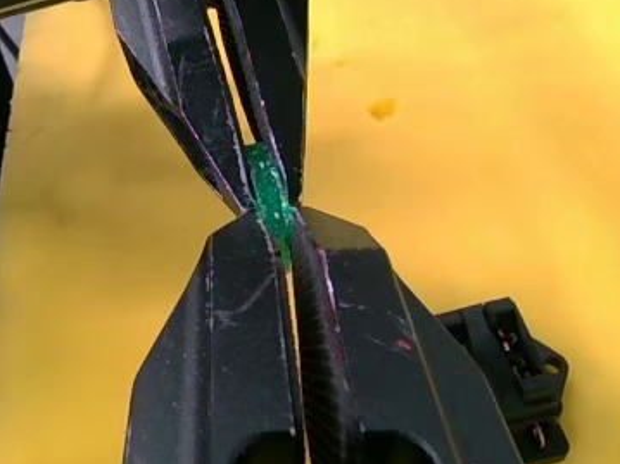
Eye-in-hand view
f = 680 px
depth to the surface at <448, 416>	7 centimeters.
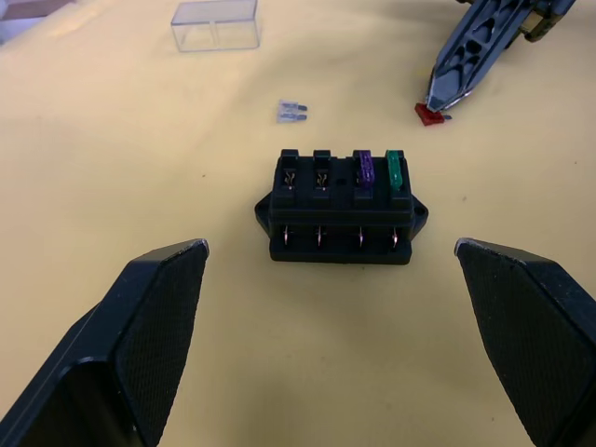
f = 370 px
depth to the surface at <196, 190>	20 centimeters.
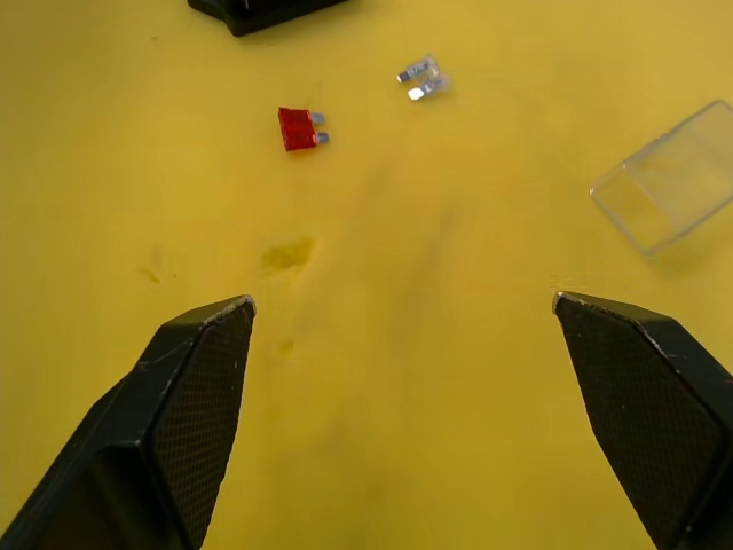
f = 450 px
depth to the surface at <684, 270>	18 centimeters.
